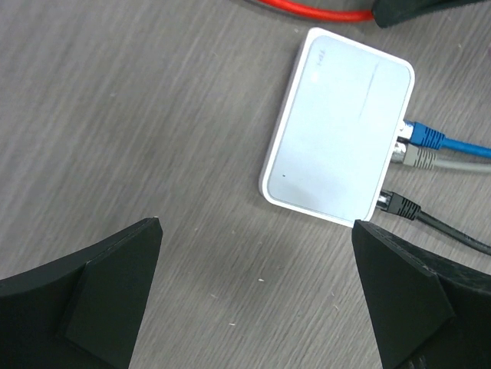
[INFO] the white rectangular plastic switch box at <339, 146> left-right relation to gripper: Right.
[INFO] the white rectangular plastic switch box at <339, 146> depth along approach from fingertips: 0.058 metres.
